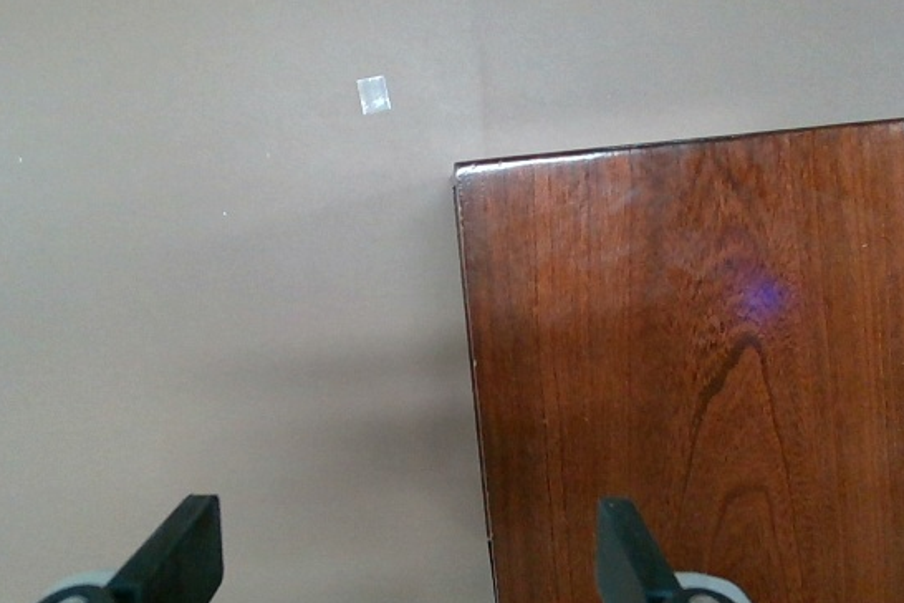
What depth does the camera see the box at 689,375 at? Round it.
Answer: About 37 centimeters from the camera.
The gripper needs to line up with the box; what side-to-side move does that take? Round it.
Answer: It comes to 15 centimeters right.
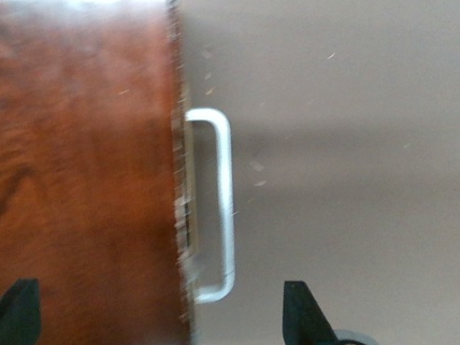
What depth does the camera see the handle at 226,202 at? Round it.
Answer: About 50 centimeters from the camera.
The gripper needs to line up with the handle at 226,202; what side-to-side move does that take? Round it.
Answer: It comes to 6 centimeters right.
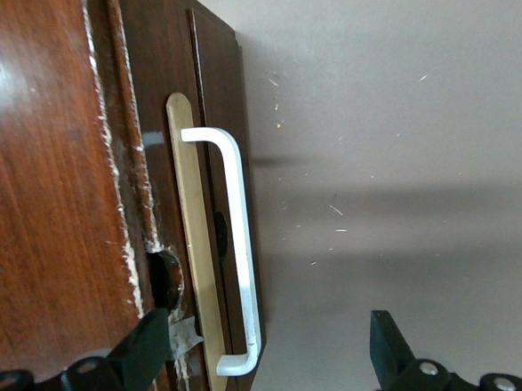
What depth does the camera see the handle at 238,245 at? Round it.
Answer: About 20 centimeters from the camera.
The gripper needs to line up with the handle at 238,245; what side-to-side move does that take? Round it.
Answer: It comes to 2 centimeters left.
